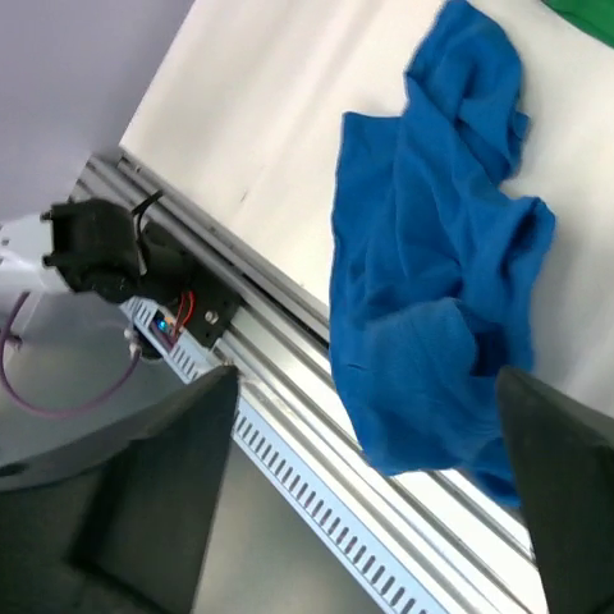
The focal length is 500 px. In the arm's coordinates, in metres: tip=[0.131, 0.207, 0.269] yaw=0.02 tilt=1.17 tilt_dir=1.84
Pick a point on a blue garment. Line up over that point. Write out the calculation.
Blue garment: pixel (439, 255)
Going straight down, the gripper lands at: (551, 409)
Gap right in the picture ≈ -0.071 m
Gap up in the picture ≈ 0.123 m
Picture right, in the arm's axes = (cos(yaw), sin(yaw)) = (cos(0.02), sin(0.02)) = (1.000, 0.020)
Picture up, in the arm's axes = (-sin(yaw), cos(yaw)) = (-0.020, 1.000)
Move = gap right × picture right + gap up × picture up = -0.071 × (1.000, 0.020) + 0.123 × (-0.020, 1.000) = (-0.073, 0.122) m
New position = tip + move = (0.131, 0.207) + (-0.073, 0.122) = (0.058, 0.329) m
Distance to move = √((-0.073)² + 0.122²) = 0.142 m
Lined up before the move (within 0.02 m)? 0.142 ≥ 0.02, so no
